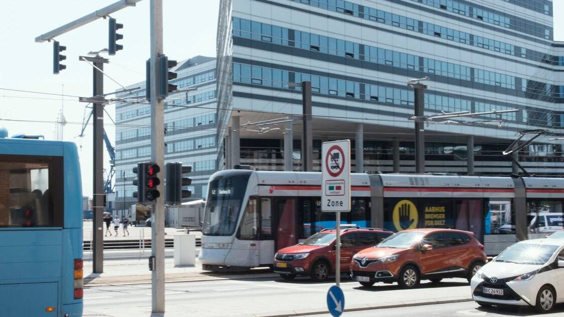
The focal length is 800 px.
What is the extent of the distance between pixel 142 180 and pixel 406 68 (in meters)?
53.9

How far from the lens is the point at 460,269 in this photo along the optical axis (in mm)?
23172

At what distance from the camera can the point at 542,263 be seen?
1671 centimetres

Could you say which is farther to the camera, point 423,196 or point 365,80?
point 365,80

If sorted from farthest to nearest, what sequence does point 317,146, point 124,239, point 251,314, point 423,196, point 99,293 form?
point 317,146 > point 124,239 > point 423,196 > point 99,293 > point 251,314

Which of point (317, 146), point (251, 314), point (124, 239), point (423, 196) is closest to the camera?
point (251, 314)

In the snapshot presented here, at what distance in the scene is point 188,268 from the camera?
100 feet

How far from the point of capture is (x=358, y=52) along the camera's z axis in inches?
2475

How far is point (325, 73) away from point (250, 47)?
7625mm

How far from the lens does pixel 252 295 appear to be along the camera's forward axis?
1941 centimetres

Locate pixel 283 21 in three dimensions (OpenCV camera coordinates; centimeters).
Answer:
(11, -971, 5686)

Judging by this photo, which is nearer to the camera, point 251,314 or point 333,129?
point 251,314

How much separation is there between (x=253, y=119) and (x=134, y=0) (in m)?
42.6

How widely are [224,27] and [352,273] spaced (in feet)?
143

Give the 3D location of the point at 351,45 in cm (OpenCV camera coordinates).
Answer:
(530, -877, 6230)

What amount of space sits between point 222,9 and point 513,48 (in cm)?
3075

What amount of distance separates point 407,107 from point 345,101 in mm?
8018

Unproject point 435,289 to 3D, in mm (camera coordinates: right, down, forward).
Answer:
(3997, 3427, 21336)

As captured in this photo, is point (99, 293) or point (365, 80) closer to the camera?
point (99, 293)

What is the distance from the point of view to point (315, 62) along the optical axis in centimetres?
5948

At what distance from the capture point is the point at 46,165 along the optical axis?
33.3ft

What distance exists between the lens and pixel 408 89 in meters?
68.0

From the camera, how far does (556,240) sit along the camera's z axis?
18.2 metres
